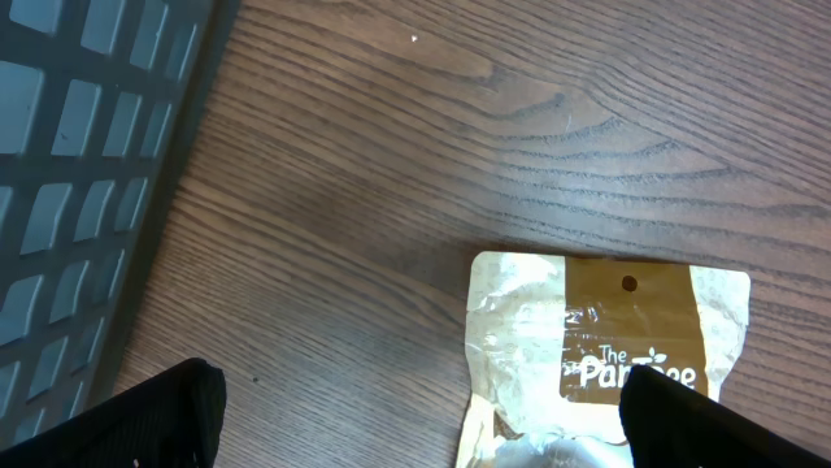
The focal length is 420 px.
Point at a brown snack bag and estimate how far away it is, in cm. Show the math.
Position in the image: (575, 319)
Edges: (467, 358), (725, 377)
Span in pixels = sqrt((725 - 467)^2 + (377 - 358)^2) = 259 px
True span: about 12.5 cm
Depth = focal length * true span / span in pixels = 420 * 12.5 / 259 = 20.3 cm
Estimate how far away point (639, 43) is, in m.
0.21
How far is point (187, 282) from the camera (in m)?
0.25
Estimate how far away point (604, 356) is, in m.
0.19
